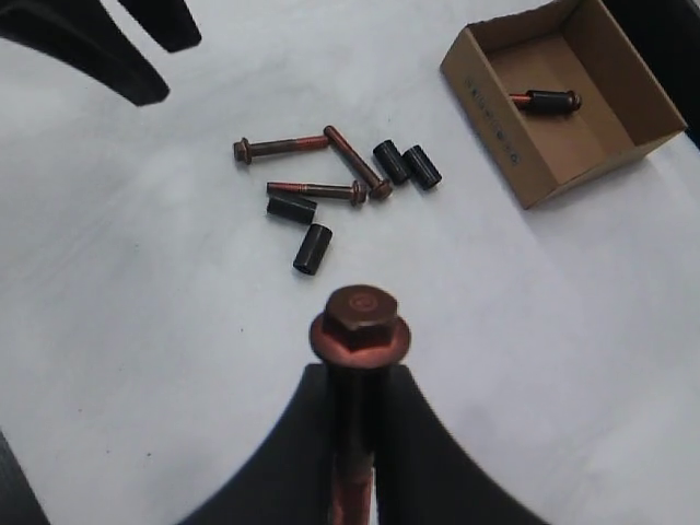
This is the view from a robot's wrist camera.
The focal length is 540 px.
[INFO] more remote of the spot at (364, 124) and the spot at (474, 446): The spot at (364, 124).
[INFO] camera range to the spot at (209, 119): 0.408m.
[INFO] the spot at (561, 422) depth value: 0.387m.
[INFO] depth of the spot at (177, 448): 0.332m.
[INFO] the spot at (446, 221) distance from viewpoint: 0.422m.
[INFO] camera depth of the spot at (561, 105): 0.463m.
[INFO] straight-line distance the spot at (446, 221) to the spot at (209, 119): 0.198m.
